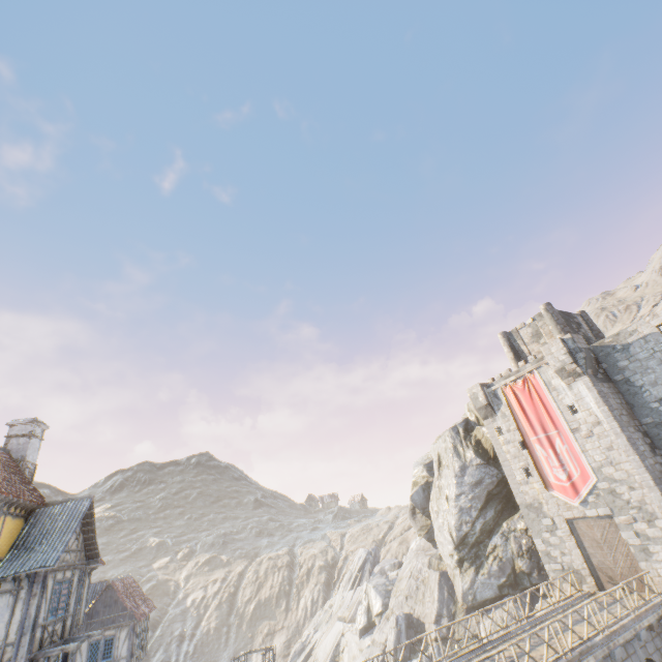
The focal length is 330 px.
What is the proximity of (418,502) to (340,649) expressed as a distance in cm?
1763

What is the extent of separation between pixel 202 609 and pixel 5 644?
5098 centimetres

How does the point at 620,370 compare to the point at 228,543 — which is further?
the point at 228,543

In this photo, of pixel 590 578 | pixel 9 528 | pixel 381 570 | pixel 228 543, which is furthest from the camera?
pixel 228 543

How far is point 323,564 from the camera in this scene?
58406 millimetres

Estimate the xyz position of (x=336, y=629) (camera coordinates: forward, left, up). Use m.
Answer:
(38.81, -0.67, -34.99)

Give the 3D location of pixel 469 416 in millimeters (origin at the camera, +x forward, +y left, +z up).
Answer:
(34719, -14484, -8951)

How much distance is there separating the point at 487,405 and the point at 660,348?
11566 millimetres

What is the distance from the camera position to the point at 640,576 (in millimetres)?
18891

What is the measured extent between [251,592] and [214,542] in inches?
1001

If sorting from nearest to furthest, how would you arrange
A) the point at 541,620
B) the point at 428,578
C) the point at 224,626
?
the point at 541,620 → the point at 428,578 → the point at 224,626

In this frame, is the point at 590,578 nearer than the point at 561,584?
Yes

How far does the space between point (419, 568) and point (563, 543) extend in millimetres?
18028

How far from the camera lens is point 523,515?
24766 mm

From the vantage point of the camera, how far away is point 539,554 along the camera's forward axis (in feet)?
81.8

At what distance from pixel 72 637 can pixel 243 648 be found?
133 ft

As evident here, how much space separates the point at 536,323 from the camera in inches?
1200

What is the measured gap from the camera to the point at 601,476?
20.8 metres

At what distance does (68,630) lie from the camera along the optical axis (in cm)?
1595

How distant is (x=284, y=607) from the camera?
50469 millimetres

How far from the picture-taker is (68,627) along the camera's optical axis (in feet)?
52.4

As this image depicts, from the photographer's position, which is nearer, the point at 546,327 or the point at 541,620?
the point at 541,620

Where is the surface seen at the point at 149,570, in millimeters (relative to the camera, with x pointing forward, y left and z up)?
(65875, 36128, -47656)
